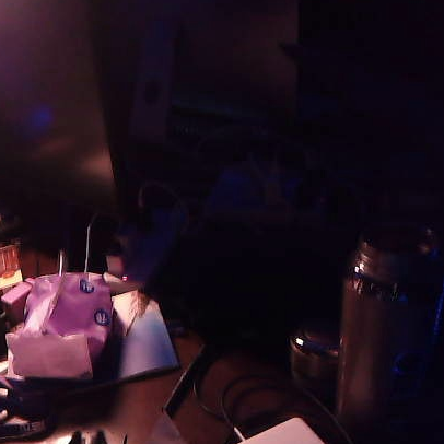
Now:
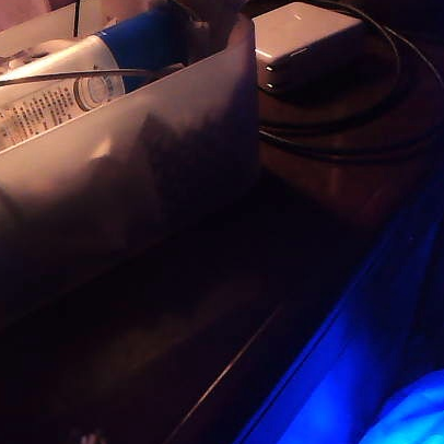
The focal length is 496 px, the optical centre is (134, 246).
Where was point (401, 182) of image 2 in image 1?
out of view
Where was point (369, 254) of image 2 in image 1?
out of view
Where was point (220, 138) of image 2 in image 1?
out of view
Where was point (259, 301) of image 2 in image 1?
out of view
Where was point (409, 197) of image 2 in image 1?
out of view
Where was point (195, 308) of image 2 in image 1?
out of view
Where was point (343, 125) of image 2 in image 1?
out of view
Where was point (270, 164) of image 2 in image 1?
out of view
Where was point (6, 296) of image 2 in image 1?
out of view
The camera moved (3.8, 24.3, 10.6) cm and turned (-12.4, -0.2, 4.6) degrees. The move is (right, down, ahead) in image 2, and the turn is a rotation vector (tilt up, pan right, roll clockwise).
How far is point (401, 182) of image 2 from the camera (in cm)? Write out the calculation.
Same point in image 1: out of view, so can't triangulate
Depth ≈ 26.7 cm
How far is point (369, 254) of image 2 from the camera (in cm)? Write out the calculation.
Same point in image 1: out of view, so can't triangulate
Depth ≈ 24.0 cm
